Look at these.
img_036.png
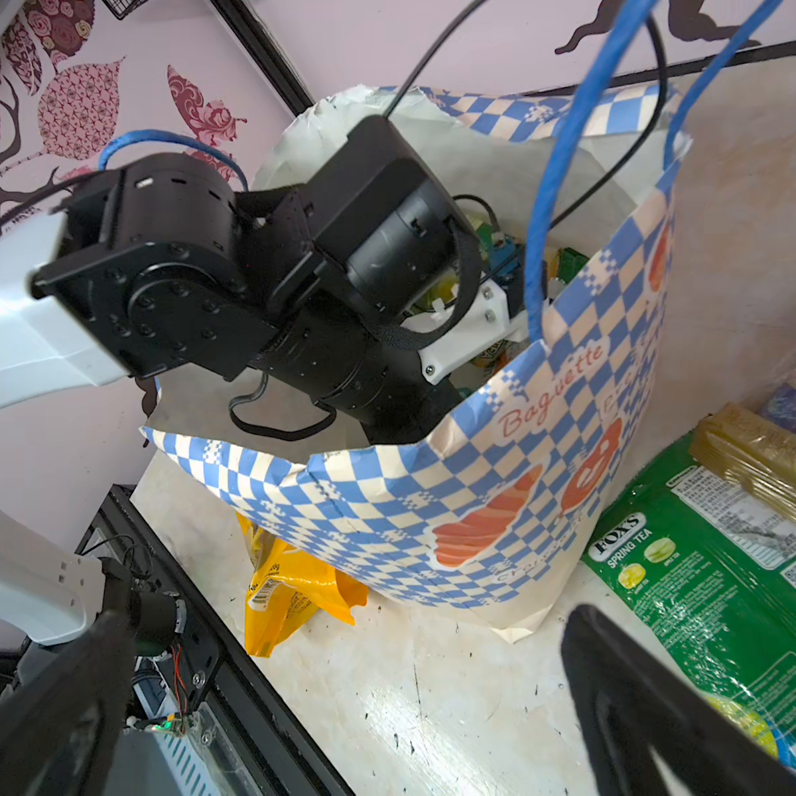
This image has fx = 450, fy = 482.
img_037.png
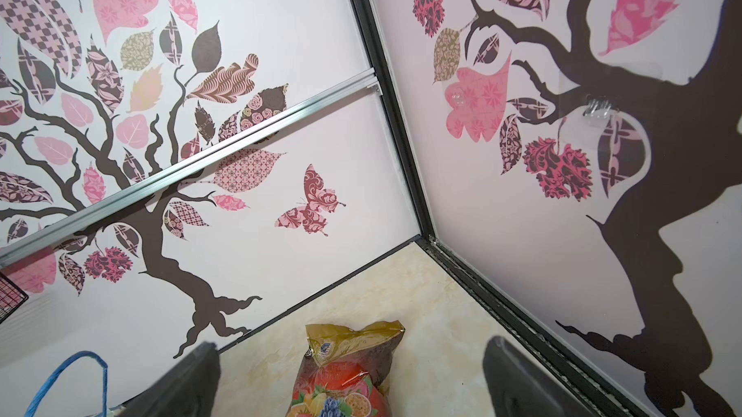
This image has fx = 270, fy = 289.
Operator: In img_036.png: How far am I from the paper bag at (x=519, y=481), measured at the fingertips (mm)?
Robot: 103
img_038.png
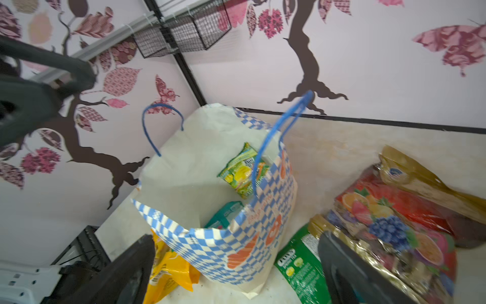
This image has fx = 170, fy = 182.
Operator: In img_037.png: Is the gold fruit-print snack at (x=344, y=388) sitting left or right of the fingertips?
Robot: left
